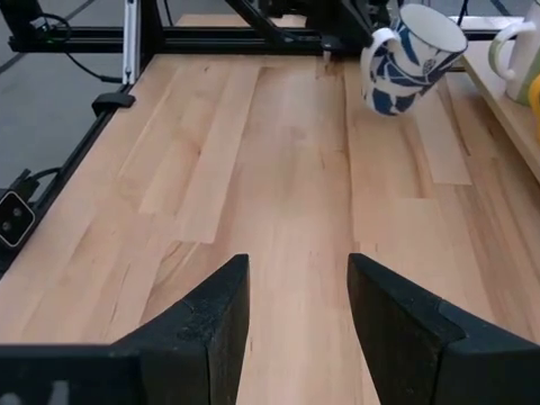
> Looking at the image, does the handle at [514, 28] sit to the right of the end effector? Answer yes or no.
yes
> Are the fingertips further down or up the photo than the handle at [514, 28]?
down
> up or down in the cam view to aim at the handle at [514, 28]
up
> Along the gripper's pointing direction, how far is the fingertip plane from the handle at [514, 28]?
33.8 cm
